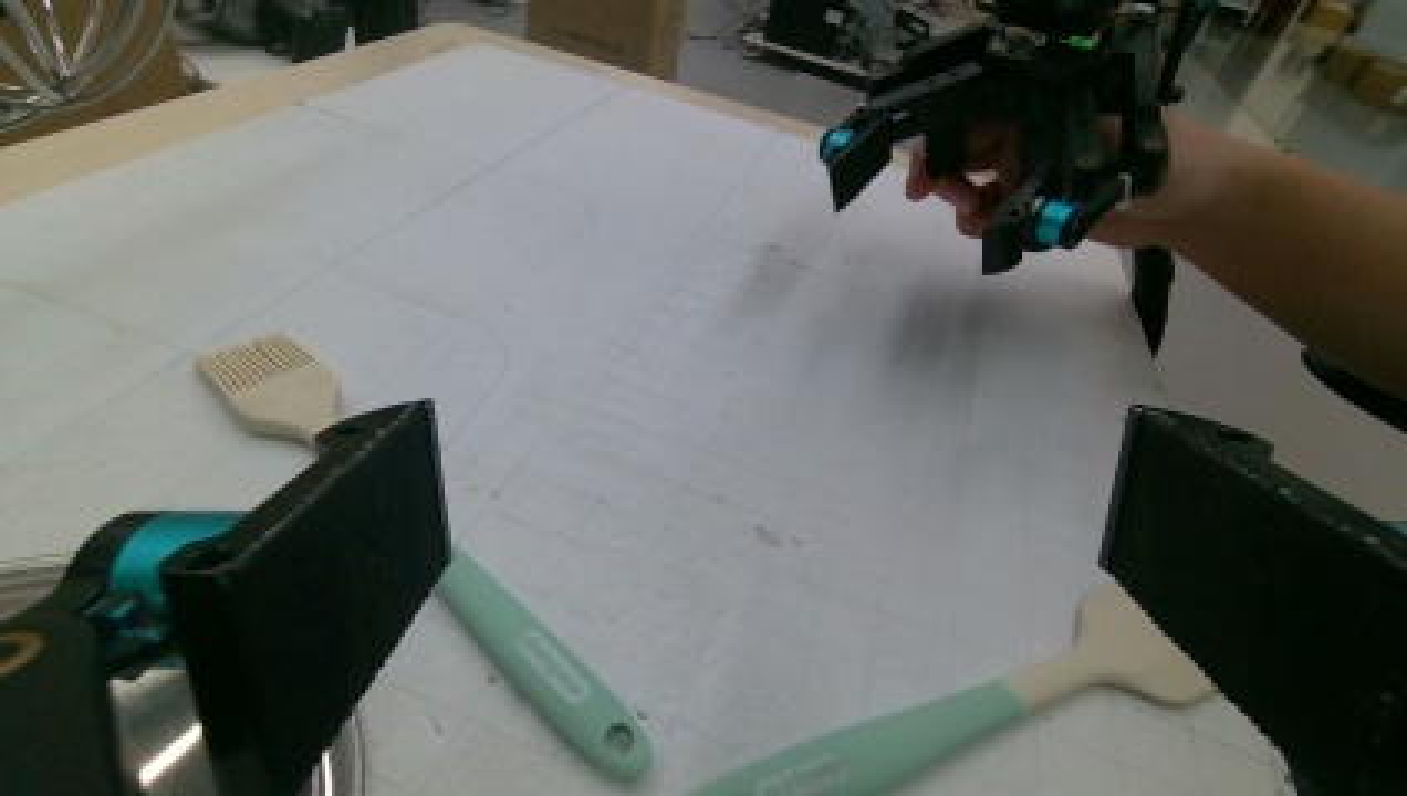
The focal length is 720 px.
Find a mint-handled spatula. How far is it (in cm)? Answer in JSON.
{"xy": [861, 757], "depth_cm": 18.2}
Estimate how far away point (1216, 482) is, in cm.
7.3
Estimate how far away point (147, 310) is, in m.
0.27
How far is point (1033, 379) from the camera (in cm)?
34.6
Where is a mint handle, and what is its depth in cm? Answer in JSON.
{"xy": [549, 674], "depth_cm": 18.4}
